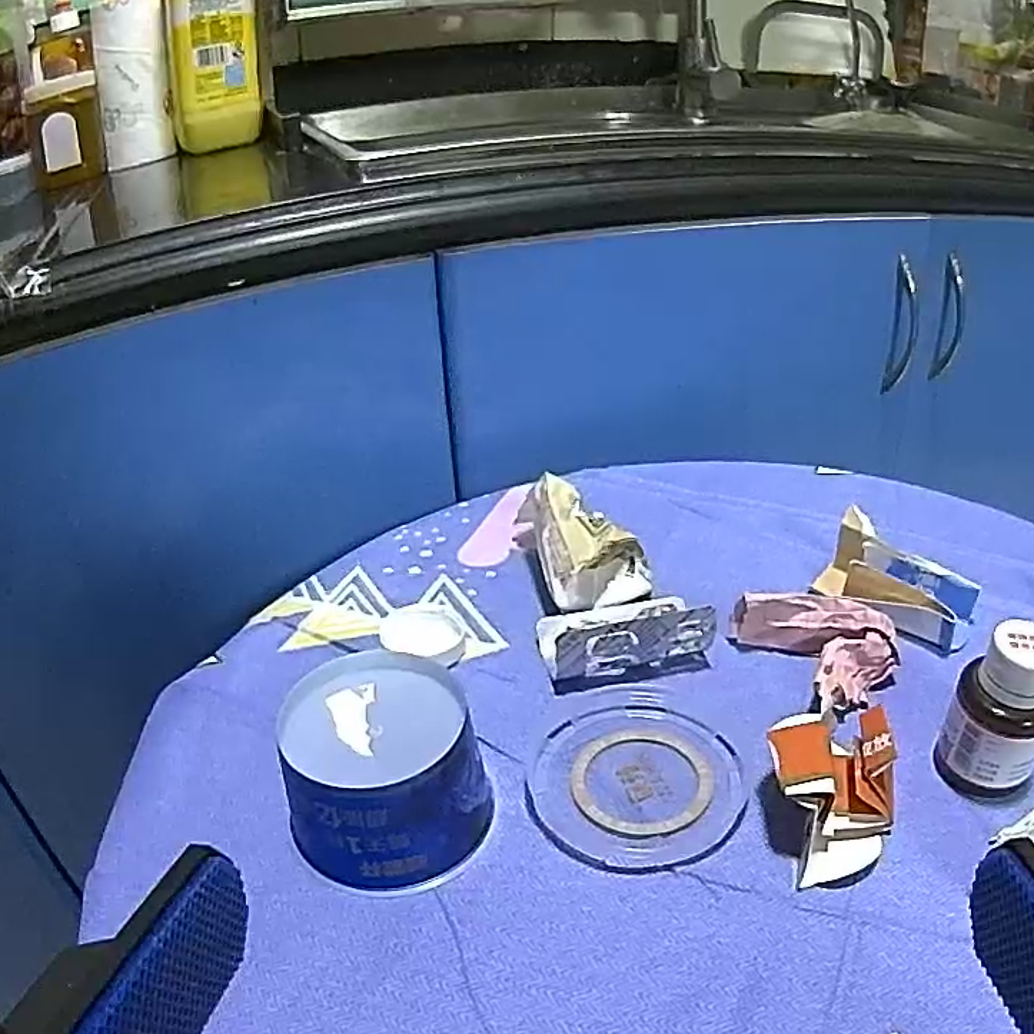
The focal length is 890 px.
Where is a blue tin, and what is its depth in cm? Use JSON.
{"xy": [375, 738], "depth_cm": 29.2}
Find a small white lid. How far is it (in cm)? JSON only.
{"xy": [1026, 655], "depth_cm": 30.6}
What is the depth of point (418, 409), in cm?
50.8
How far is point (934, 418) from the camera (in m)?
0.71
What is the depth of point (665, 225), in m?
0.51
